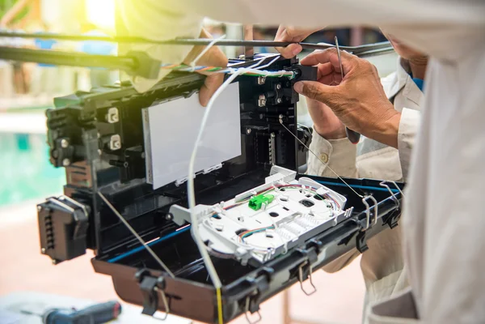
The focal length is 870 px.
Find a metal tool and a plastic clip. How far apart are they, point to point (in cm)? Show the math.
Metal tool: pixel (347, 130), depth: about 125.6 cm
Plastic clip: pixel (152, 293), depth: about 89.5 cm
Difference in the image plane: about 30.3 cm
Depth difference = 125.6 - 89.5 = 36.1 cm
Total distance = sqrt(difference in the image plane^2 + depth difference^2) = sqrt(30.3^2 + 36.1^2) = 47.1 cm
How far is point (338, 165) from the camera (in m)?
1.359
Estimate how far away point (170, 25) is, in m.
0.919
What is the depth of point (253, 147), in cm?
118.1
